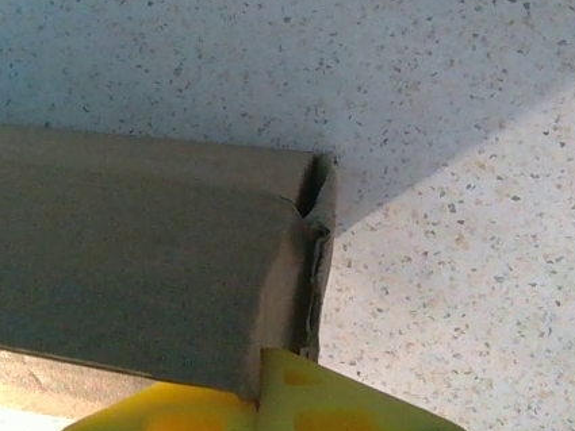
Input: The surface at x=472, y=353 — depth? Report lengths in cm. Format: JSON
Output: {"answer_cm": 26.8}
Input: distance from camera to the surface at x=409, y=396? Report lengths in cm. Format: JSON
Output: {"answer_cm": 27.7}
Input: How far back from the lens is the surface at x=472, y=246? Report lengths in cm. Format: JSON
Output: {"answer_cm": 26.0}
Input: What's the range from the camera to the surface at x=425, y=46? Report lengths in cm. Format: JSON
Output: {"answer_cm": 24.9}
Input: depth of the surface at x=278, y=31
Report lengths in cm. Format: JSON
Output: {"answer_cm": 25.9}
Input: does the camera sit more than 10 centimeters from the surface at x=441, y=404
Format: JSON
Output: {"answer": true}
